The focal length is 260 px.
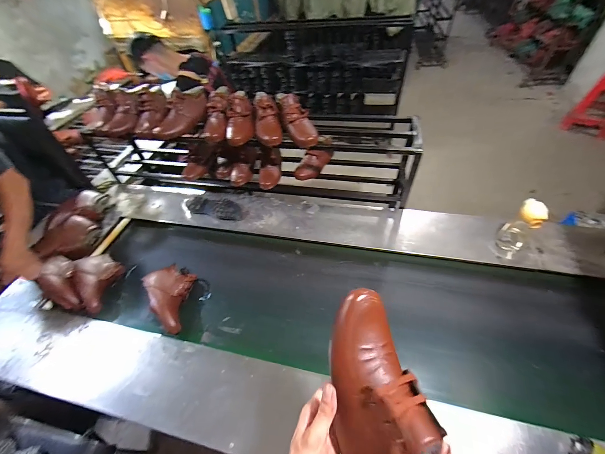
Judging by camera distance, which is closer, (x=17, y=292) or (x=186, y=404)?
(x=186, y=404)

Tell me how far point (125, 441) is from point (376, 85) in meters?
3.031

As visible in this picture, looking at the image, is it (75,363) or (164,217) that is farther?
(164,217)

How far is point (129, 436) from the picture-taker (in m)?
1.240

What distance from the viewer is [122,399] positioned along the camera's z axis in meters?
0.806

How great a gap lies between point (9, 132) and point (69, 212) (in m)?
0.376

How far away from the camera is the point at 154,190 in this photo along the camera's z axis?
4.850 feet

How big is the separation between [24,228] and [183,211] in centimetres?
61.6

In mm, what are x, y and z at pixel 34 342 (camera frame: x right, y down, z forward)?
(-929, 400, 912)

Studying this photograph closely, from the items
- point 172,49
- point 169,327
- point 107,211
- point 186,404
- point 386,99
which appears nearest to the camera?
point 186,404

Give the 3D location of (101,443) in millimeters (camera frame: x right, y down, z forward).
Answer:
(-797, 856, 1041)

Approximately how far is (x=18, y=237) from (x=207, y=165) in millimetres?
814

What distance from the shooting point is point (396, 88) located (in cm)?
234.3

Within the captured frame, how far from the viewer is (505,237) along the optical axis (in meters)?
0.969

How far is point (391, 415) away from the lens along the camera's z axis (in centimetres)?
33.5

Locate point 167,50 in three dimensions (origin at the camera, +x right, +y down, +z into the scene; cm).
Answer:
(-81.8, -107.0, 159.3)

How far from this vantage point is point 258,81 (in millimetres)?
2403

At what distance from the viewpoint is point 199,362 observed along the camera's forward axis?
87.6 centimetres

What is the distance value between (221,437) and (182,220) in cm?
88.8

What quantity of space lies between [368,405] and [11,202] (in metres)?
1.474

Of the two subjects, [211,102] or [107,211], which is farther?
[107,211]

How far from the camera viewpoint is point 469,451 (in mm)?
688

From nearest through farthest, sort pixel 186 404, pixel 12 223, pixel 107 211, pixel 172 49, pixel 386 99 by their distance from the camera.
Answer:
pixel 186 404, pixel 12 223, pixel 107 211, pixel 172 49, pixel 386 99
